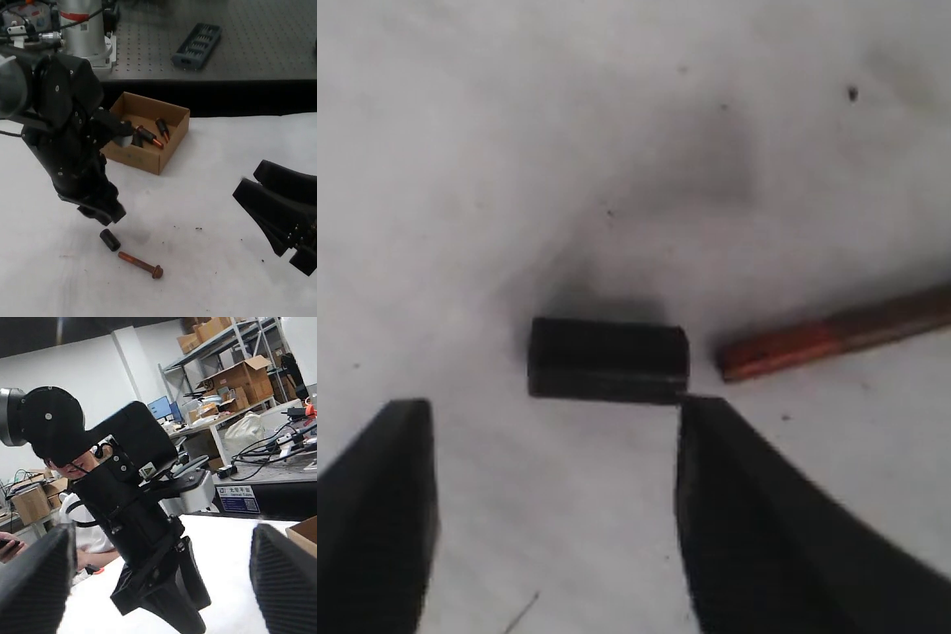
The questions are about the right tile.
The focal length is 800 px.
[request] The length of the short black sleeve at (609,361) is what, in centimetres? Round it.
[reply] roughly 3 centimetres
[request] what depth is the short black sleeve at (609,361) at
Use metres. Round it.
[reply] roughly 0.17 metres
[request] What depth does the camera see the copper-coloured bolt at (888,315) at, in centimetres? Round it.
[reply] roughly 19 centimetres
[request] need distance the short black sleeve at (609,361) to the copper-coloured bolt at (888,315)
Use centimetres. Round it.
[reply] roughly 7 centimetres
